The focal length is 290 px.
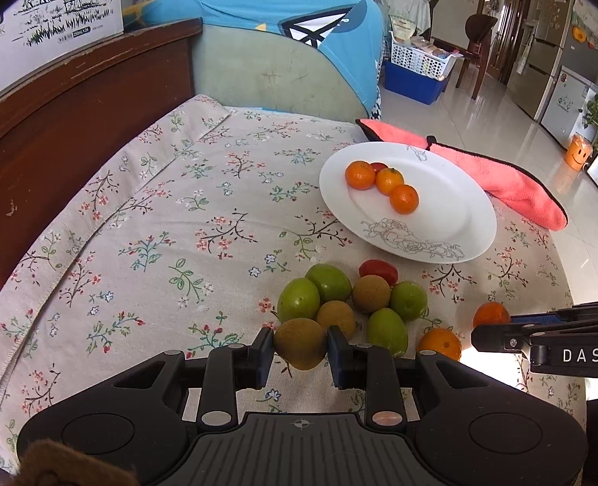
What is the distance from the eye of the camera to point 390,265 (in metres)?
0.223

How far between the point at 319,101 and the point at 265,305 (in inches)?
14.54

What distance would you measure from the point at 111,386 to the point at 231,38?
0.502 m

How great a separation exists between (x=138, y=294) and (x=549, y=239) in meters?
0.495

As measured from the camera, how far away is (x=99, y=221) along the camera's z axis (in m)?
0.258

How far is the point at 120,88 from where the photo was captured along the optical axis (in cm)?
27.4

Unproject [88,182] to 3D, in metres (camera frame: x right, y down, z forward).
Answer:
(-0.230, -0.070, 0.254)

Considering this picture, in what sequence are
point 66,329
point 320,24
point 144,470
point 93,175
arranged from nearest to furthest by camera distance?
1. point 144,470
2. point 66,329
3. point 93,175
4. point 320,24

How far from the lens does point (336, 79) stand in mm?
409

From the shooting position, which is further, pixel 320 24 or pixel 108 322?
pixel 320 24

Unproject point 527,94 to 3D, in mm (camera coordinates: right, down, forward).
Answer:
(2417, -1656, 2109)

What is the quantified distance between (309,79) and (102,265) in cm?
39.6

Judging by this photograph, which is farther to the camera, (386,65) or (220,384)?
(386,65)

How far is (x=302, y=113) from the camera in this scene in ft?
1.526

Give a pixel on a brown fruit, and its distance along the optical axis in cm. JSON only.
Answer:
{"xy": [300, 343], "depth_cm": 13.4}

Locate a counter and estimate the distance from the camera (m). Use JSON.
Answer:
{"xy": [153, 211], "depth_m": 0.275}

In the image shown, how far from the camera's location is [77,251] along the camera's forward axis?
0.229 meters

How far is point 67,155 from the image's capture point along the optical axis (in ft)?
0.742

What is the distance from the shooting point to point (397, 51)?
141.8 centimetres
